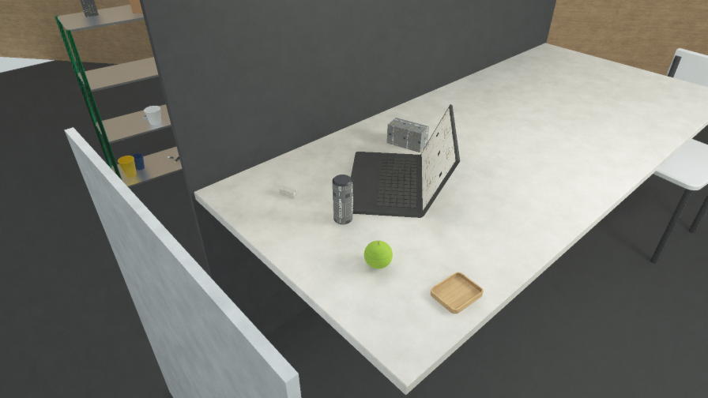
**Length of the straight line joining the spot at (453, 168) and the tray seen at (457, 292)? (in m) Leave out the unit.**
0.32

**How far back from the lens is the spot at (458, 174)? (in m) Leave out the unit.**
1.51

**Give the depth of the tray seen at (457, 292) relative to the camera. (in m) Leave out the unit.**
1.12

**Given the can seen at (342, 199) and the laptop seen at (405, 175), return the one closer to the camera.**
can

**what is distance of the box seen at (407, 134) to the camera
(in m) Leave out the unit.**
1.61

**For my depth test, please say which of the spot at (487, 337) and the spot at (453, 168) is the farther object.**
spot at (487, 337)

